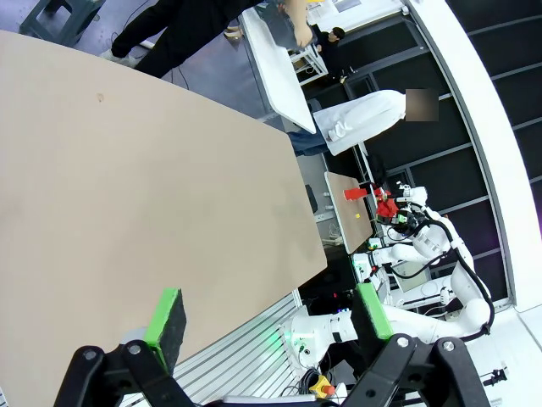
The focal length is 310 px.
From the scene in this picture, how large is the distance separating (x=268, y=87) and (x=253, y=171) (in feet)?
1.86

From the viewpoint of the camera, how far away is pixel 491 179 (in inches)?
117.24

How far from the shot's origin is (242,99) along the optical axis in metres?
3.04

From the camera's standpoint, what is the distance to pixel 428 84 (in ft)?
11.05

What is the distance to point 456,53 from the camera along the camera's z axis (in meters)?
3.02

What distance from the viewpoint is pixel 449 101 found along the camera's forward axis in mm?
3265

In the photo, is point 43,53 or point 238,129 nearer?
point 43,53

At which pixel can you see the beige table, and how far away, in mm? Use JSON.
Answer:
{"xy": [127, 170], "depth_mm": 508}

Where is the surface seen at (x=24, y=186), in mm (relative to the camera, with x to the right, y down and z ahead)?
(-335, -30, 325)

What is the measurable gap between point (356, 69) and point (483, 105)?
1747 mm

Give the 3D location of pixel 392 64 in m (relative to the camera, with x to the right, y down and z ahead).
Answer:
(1.618, -1.900, 3.539)

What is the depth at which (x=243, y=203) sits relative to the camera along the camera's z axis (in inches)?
32.17

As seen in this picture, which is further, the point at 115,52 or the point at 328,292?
the point at 328,292

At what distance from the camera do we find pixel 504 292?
305.5 centimetres

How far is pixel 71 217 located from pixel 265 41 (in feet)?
4.76

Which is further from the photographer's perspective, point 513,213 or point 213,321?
point 513,213

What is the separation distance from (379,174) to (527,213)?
6.564ft

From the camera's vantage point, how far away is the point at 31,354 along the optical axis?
0.865ft
